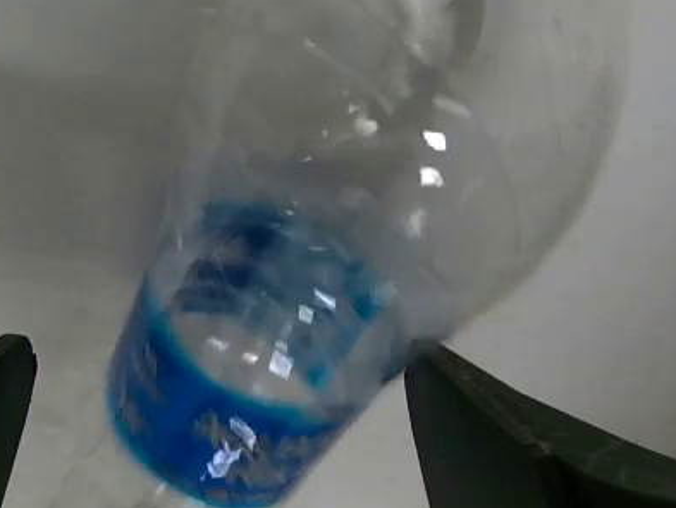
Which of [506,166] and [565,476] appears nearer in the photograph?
[565,476]

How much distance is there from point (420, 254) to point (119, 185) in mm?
78

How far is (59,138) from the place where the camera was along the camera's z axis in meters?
0.151

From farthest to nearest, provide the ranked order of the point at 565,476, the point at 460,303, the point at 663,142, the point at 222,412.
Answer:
the point at 460,303 → the point at 663,142 → the point at 222,412 → the point at 565,476

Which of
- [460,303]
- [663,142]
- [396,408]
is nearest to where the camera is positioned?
[663,142]

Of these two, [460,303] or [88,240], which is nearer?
[88,240]

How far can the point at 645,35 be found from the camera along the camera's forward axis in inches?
5.78

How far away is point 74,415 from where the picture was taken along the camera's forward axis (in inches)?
8.70

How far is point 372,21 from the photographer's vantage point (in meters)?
0.140

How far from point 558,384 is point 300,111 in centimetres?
12.8

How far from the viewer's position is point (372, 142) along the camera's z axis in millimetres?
156

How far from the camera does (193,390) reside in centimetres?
11.9

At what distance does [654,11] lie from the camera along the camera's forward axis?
0.144m

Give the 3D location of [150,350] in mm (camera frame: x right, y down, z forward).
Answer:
(-35, 18, 123)

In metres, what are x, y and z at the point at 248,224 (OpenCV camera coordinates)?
(-0.018, -0.006, 0.131)

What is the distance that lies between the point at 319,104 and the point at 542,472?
3.64 inches

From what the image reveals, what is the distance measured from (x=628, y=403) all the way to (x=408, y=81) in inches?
5.57

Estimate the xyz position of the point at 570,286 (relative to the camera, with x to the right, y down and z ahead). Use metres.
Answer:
(0.062, 0.009, 0.193)

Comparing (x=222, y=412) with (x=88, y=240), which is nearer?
(x=222, y=412)

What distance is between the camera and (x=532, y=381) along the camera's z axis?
220mm

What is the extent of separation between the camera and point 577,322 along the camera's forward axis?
203mm

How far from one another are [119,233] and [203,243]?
1.90 inches

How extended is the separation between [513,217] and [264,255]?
76mm
